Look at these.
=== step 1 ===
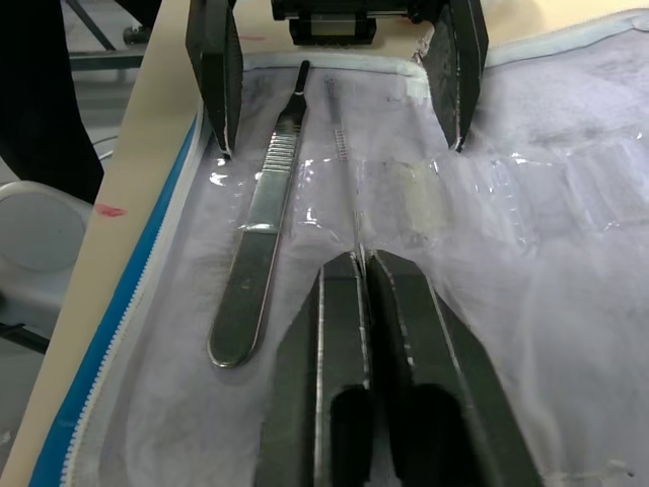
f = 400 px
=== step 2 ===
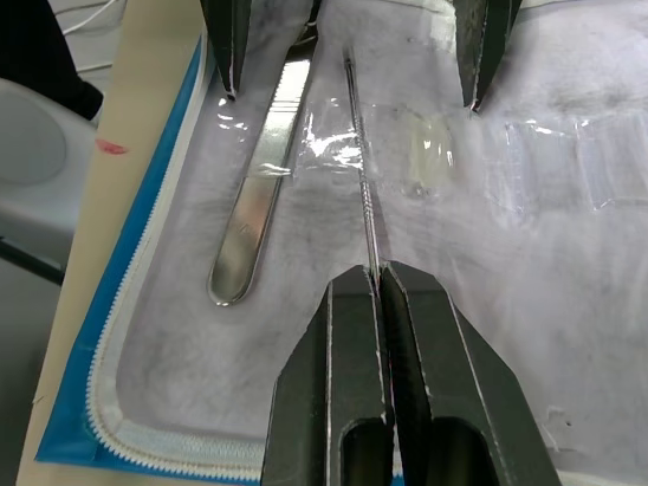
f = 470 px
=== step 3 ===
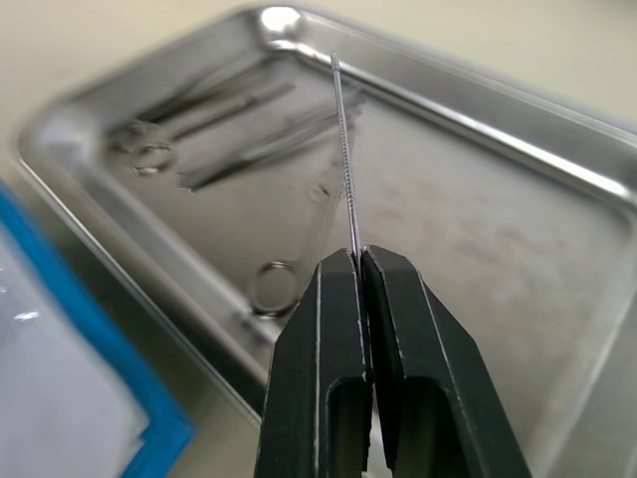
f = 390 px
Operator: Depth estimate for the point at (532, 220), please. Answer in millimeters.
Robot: Approx. 184 millimeters.
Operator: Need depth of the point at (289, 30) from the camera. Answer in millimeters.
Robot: Approx. 259 millimeters.
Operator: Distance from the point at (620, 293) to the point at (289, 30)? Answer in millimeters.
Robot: Approx. 240 millimeters.
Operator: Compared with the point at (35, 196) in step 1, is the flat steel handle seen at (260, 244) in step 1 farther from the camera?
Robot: No.
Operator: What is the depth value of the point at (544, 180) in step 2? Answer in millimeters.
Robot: Approx. 132 millimeters.
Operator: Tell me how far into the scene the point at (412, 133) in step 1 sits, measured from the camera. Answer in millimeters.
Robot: Approx. 136 millimeters.
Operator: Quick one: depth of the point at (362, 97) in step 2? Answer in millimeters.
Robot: Approx. 153 millimeters.
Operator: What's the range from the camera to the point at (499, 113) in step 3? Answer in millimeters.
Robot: Approx. 205 millimeters.
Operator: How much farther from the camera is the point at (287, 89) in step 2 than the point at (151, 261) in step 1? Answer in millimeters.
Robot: 48 millimeters.
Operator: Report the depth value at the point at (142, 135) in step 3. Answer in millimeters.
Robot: Approx. 230 millimeters.
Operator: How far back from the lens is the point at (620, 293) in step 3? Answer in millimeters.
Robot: Approx. 160 millimeters.
